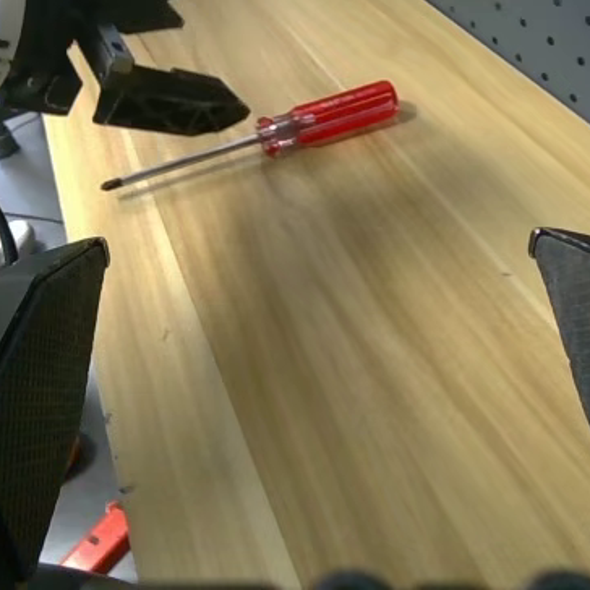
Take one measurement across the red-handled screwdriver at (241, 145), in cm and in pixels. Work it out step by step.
Actual size ≈ 17.7 cm
Edges: (103, 188), (396, 99)
Apparent size = √((396 − 103)² + (188 − 99)²) = 306 px
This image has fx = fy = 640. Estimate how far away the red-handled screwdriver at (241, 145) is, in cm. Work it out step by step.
Depth = focal length × actual size / apparent size = 640 × 17.7 / 306 = 37.0 cm
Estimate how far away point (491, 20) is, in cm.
39.6
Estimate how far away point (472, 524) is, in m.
0.221
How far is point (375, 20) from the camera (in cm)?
45.9
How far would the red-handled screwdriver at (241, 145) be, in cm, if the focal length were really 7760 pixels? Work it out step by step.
Depth = focal length × actual size / apparent size = 7760 × 17.7 / 306 = 448.9 cm
